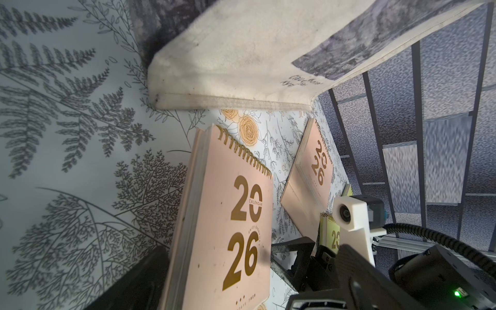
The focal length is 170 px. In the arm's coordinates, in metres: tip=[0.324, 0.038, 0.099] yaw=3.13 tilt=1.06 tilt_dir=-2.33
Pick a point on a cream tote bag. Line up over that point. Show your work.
Cream tote bag: pixel (241, 53)
Where the gripper would land: (214, 243)
Gap right in the picture: about 0.000 m
Gap up in the picture: about 0.124 m
Picture right, in the arm's axes = (cos(yaw), sin(yaw)) = (cos(3.13), sin(3.13)) = (-1.000, 0.012)
Picture up, in the arm's axes = (-sin(yaw), cos(yaw)) = (-0.012, -1.000)
Move = gap right * picture right + gap up * picture up = 0.000 * (-1.000, 0.012) + 0.124 * (-0.012, -1.000) = (-0.001, -0.124) m
Target = tip + move = (0.324, 0.038) + (-0.001, -0.124) = (0.323, -0.086) m
Distance to move = sqrt((-0.001)^2 + (-0.124)^2) = 0.124 m
Lined up before moving (within 0.02 m)? 0.124 >= 0.02, so no
